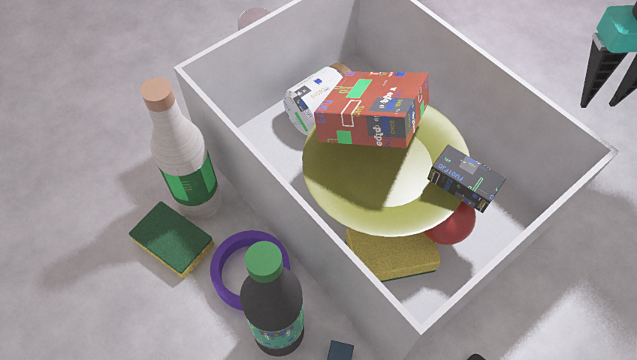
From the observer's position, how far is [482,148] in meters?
0.722

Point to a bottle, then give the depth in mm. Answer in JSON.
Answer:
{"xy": [180, 153], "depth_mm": 566}

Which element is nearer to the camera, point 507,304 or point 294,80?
point 507,304

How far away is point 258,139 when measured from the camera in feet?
2.480

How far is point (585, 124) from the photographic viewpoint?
2.560 feet

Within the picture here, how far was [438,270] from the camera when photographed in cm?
65.8

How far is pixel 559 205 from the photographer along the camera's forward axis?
1.698 feet

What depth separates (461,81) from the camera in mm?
677

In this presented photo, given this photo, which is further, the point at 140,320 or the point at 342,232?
the point at 342,232

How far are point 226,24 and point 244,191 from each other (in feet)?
1.132

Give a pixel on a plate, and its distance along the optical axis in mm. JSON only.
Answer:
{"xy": [383, 180], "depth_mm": 621}

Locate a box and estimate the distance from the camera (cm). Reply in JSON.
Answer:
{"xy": [373, 109], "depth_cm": 55.2}

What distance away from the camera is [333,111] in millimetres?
562

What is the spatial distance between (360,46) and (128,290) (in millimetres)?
491

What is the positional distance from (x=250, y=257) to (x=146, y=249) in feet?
0.936

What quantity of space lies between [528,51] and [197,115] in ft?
1.813

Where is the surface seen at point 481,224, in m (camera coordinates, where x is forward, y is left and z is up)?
(0.691, -0.217, -0.059)

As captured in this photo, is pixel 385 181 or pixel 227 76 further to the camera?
pixel 227 76

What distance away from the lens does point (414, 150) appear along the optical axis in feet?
2.106

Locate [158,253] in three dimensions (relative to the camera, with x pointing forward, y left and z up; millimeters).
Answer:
(643, 197, -91)

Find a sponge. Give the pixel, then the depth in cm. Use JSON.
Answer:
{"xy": [172, 239], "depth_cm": 65.2}
